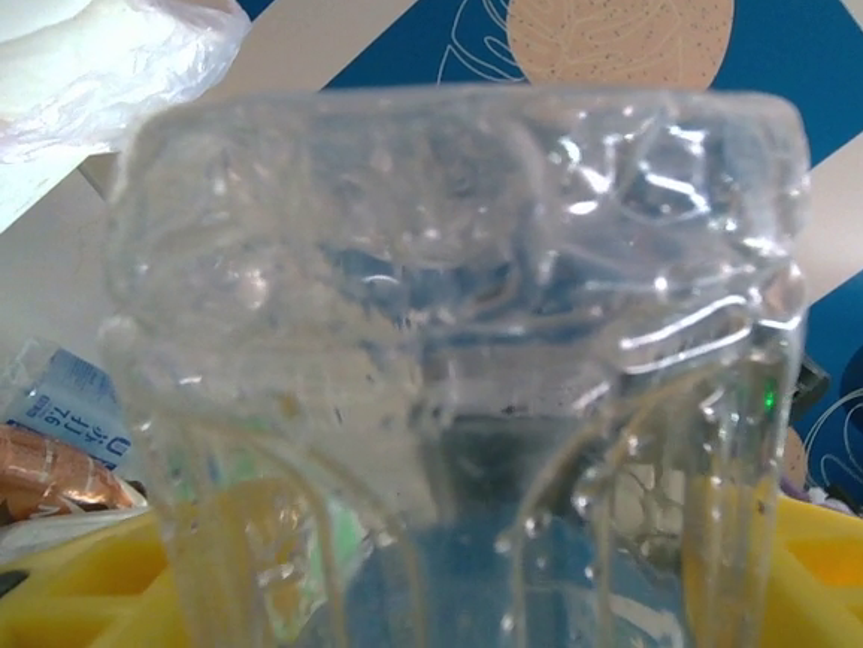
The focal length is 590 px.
**Question:** Does the brown wrapper at column 48, row 477 appear somewhere other than left of the photo's centre?
**Answer:** No.

**Question:** To shove the brown wrapper at column 48, row 477 toward the middle of the image, which side of it do you press on, left or right?
**Answer:** Left.

**Question:** From the camera's view, which way, right or left, would the gripper need to slide to meet the bottle at column 54, row 394?
**Answer:** Left.

